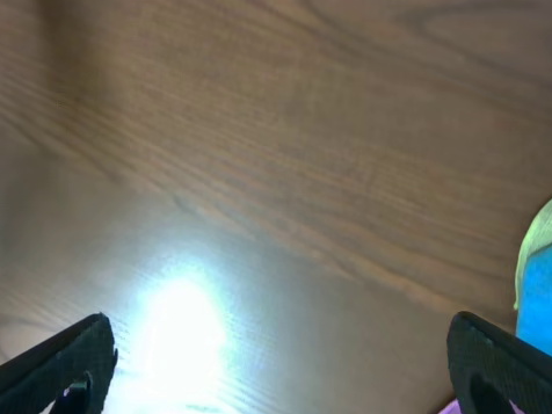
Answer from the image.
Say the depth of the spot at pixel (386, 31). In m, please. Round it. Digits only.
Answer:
0.34
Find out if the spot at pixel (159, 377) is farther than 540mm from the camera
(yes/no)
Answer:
No
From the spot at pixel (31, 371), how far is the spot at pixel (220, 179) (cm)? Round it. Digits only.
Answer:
32
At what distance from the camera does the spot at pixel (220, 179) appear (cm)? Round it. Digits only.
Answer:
38
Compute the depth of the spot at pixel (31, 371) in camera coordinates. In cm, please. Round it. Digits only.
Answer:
7
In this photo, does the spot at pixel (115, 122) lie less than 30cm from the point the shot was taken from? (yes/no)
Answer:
No
